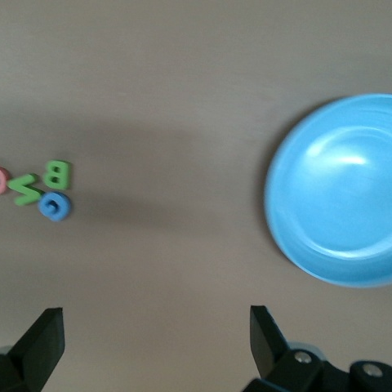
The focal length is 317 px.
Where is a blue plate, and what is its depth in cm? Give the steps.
Position in the image: (359, 192)
Edges: (350, 97), (350, 286)
Apparent size = 286 - 97 = 189 px
Physical size ≈ 19.7 cm
Distance from the camera = focal length · physical size / apparent size = 317 · 19.7 / 189 = 33.0 cm
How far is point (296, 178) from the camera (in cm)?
33.1
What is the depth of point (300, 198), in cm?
33.6
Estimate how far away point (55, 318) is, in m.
0.14
